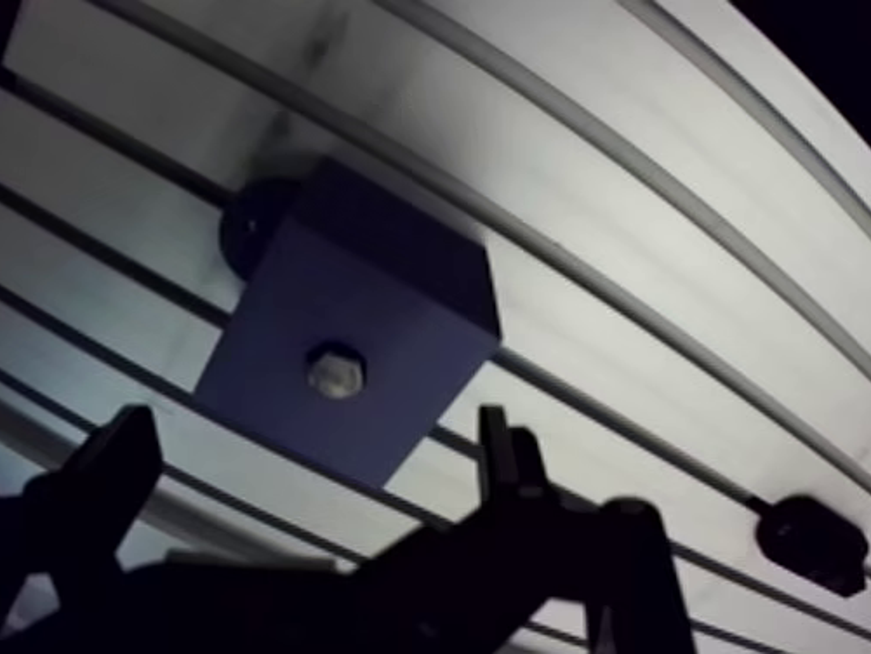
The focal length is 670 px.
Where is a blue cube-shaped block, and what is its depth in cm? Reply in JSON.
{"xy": [372, 280], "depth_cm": 19.3}
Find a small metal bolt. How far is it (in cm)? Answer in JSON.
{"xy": [336, 369], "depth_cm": 20.5}
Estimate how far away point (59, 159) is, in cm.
23.9
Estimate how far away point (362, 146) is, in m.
0.245
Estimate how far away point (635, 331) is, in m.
0.281
